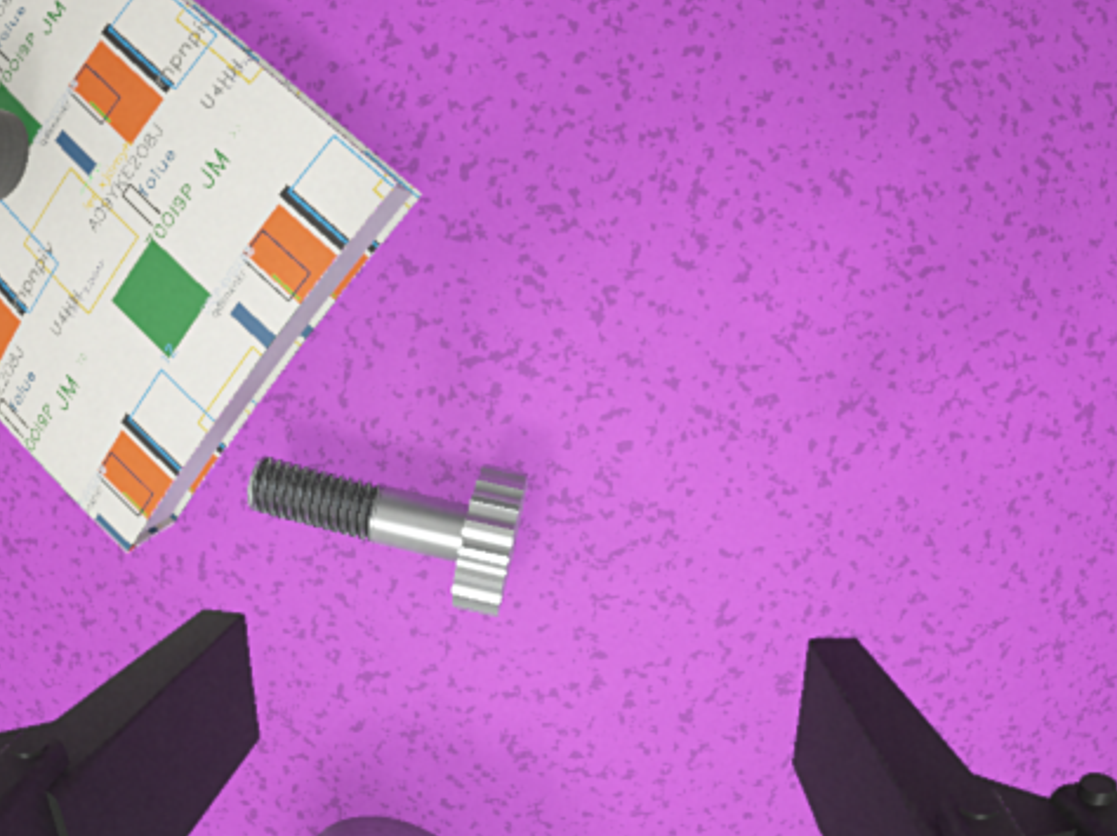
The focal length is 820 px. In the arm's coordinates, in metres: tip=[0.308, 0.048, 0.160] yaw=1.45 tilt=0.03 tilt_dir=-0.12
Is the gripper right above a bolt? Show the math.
Bolt: at (408, 521)
Going straight down, the gripper lands at: (553, 513)
Offset right in the picture ~ -0.035 m
Offset up in the picture ~ 0.004 m
Picture right, in the arm's axes = (cos(yaw), sin(yaw)) = (cos(1.45), sin(1.45)) = (0.121, 0.993)
Picture up, in the arm's axes = (-sin(yaw), cos(yaw)) = (-0.993, 0.121)
Move = offset right * picture right + offset up * picture up = -0.035 * (0.121, 0.993) + 0.004 * (-0.993, 0.121) = (-0.008, -0.034) m
Target = tip + move = (0.308, 0.048) + (-0.008, -0.034) = (0.300, 0.014) m
Length of the move = sqrt((-0.008)**2 + (-0.034)**2) = 0.035 m
Lined up (within 0.02 m)? 0.035 >= 0.02, so no
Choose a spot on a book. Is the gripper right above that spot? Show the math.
Book: at (109, 203)
Going straight down, the gripper lands at: (553, 513)
Offset right in the picture ~ -0.119 m
Offset up in the picture ~ 0.084 m
Picture right, in the arm's axes = (cos(yaw), sin(yaw)) = (cos(1.45), sin(1.45)) = (0.121, 0.993)
Picture up, in the arm's axes = (-sin(yaw), cos(yaw)) = (-0.993, 0.121)
Move = offset right * picture right + offset up * picture up = -0.119 * (0.121, 0.993) + 0.084 * (-0.993, 0.121) = (-0.098, -0.108) m
Target = tip + move = (0.308, 0.048) + (-0.098, -0.108) = (0.210, -0.060) m
Length of the move = sqrt((-0.098)**2 + (-0.108)**2) = 0.146 m
Lined up (within 0.02 m)? 0.146 >= 0.02, so no
